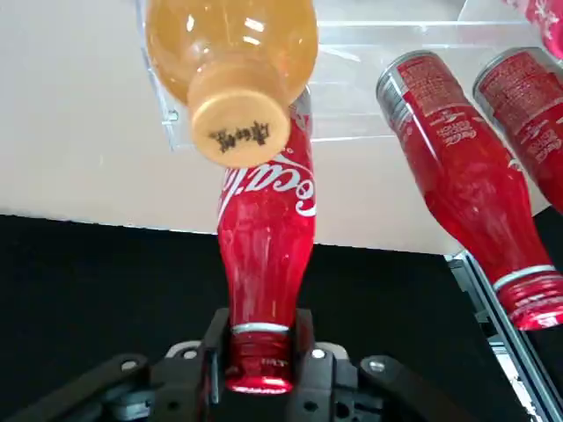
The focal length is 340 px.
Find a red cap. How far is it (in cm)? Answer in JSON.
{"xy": [259, 369], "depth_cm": 11.8}
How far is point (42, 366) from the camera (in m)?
0.473
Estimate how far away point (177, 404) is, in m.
0.078
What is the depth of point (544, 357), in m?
0.694
